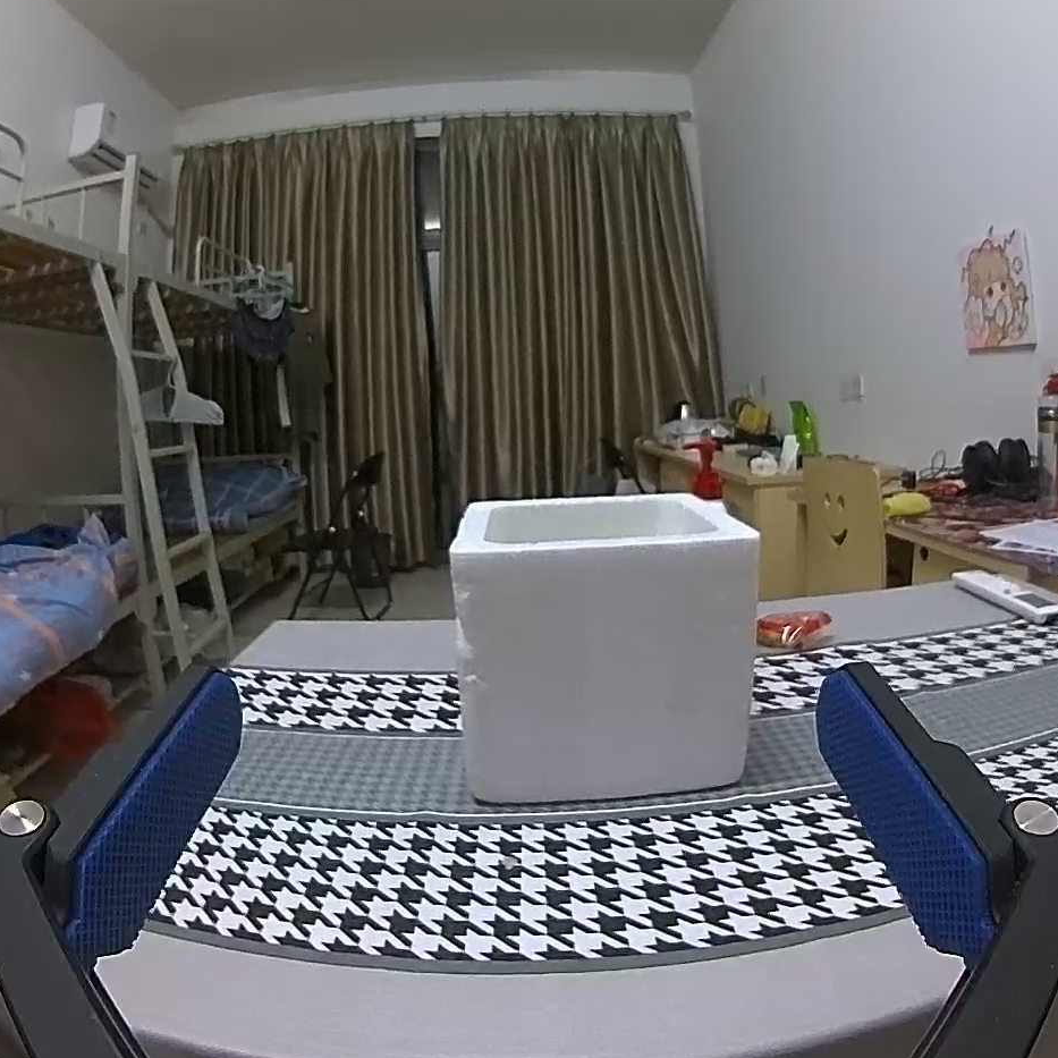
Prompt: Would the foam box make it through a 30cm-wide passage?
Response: yep

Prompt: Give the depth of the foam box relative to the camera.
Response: Estimated at 37.0cm.

